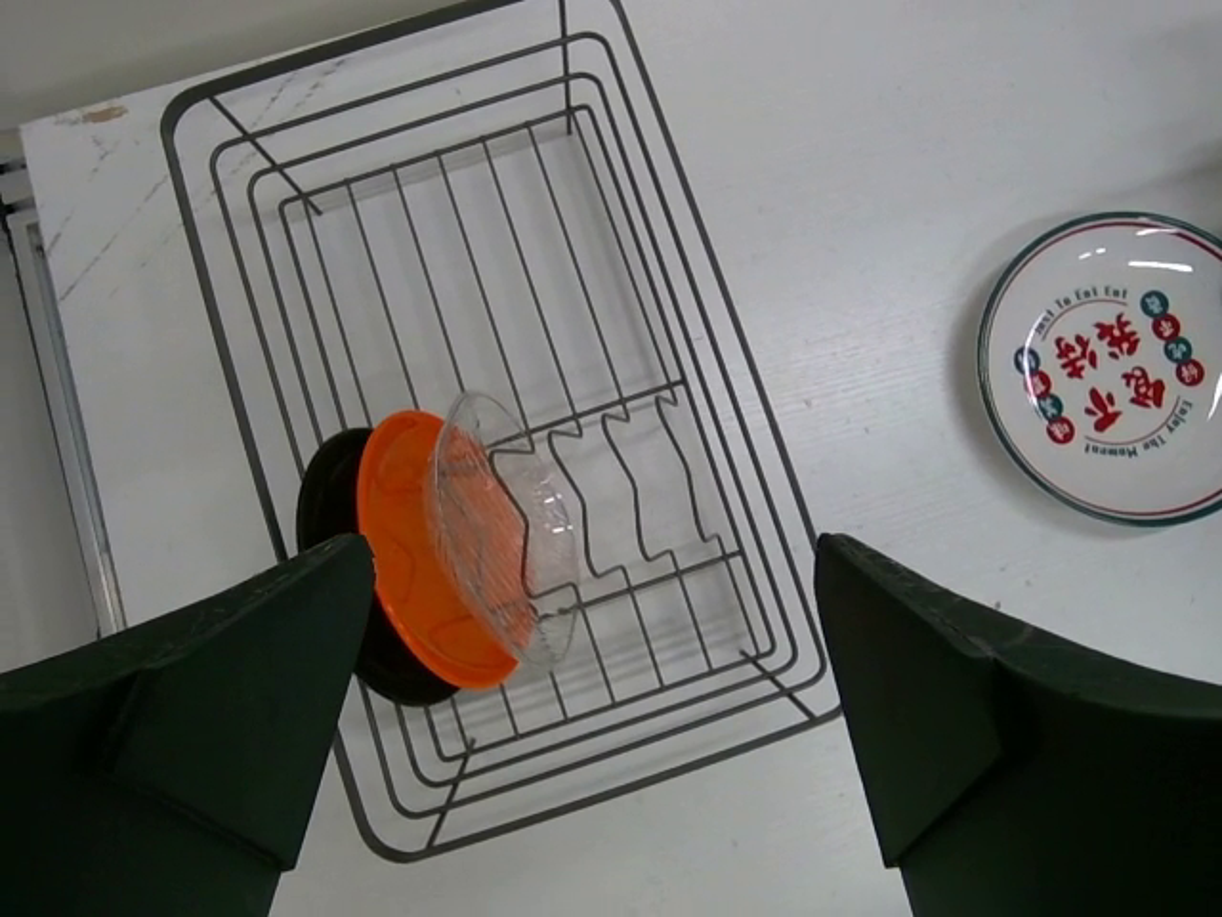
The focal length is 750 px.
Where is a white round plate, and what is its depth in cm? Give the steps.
Pixel: (1100, 333)
Edge pixels: (1099, 214), (1099, 516)
Size in pixels = 516 - 214 = 302 px
Actual size ≈ 19.1 cm
Depth = focal length · actual size / size in pixels = 750 · 19.1 / 302 = 47.4 cm
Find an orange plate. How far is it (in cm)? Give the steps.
Pixel: (434, 621)
Edge pixels: (383, 423), (464, 686)
Size in pixels = √((464 - 383)² + (686 - 423)²) = 275 px
Actual size ≈ 13.4 cm
Depth = focal length · actual size / size in pixels = 750 · 13.4 / 275 = 36.5 cm
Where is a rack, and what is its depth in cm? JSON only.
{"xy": [440, 205], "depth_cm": 49.0}
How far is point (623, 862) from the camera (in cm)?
45.0
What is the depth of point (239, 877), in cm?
9.7
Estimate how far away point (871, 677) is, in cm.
12.1
